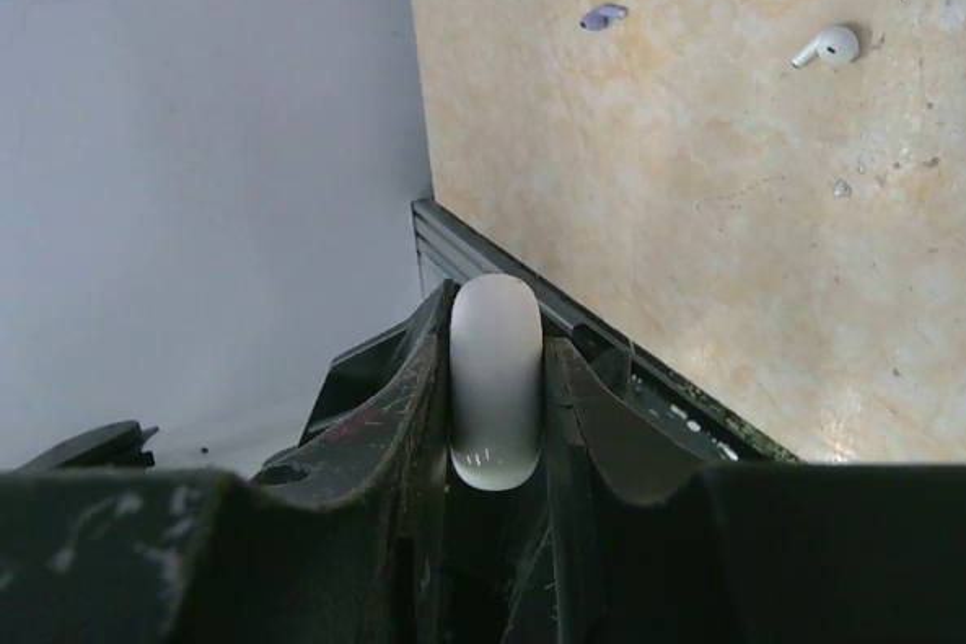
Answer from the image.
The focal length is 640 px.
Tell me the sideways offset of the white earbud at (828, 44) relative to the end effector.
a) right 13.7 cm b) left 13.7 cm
a
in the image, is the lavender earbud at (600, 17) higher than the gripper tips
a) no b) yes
b
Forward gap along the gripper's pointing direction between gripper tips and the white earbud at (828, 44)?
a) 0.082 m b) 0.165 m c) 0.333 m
b
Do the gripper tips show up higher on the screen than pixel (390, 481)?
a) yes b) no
a
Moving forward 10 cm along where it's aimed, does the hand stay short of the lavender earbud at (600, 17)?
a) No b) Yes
b
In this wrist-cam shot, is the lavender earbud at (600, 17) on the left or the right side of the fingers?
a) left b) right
b
